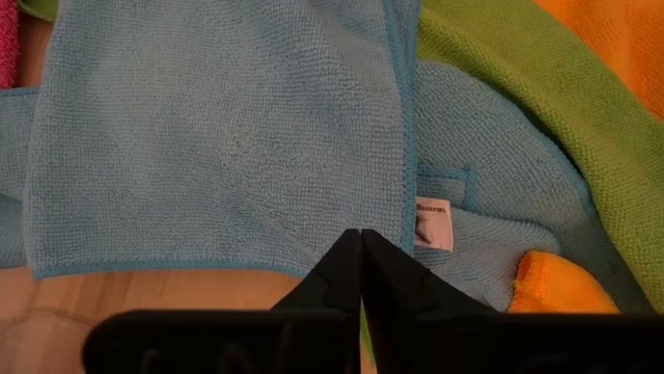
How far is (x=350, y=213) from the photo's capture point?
0.460ft

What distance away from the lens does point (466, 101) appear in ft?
0.497

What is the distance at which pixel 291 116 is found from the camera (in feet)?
0.477

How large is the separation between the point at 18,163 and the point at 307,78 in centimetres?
16.0

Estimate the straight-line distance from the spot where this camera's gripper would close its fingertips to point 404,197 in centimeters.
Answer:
3.2

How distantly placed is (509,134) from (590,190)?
5.0 centimetres

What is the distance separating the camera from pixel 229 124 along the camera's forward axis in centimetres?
15.3

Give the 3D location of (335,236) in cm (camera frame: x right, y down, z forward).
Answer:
(0.0, 2.0, 14.4)

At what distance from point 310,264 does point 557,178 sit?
0.120 meters

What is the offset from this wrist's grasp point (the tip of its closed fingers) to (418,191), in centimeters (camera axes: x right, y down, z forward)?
(2.7, -1.8, 4.1)

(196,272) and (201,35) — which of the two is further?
(196,272)

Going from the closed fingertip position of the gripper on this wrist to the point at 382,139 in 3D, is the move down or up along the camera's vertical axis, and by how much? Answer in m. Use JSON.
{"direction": "up", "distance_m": 0.039}

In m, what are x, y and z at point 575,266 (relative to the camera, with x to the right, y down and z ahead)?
(0.121, 0.038, 0.167)

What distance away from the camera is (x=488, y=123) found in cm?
15.0

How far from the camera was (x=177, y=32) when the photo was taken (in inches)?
6.35

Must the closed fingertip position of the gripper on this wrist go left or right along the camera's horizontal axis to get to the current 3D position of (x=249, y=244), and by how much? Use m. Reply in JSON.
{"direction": "left", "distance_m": 0.053}

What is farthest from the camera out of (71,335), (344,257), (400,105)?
(71,335)

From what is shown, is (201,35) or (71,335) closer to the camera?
(201,35)

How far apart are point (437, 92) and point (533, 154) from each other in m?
0.051

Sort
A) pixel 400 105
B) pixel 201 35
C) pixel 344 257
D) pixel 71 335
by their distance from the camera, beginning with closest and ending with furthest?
pixel 344 257
pixel 400 105
pixel 201 35
pixel 71 335

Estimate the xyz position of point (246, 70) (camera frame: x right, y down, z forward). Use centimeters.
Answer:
(-4.0, -5.5, 15.3)

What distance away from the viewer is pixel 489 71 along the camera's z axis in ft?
0.508

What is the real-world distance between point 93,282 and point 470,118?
0.709 ft

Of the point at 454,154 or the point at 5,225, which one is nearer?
the point at 454,154

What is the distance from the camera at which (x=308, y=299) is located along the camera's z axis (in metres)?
0.062

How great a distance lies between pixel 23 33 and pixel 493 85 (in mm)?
258

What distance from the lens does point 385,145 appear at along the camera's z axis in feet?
0.433
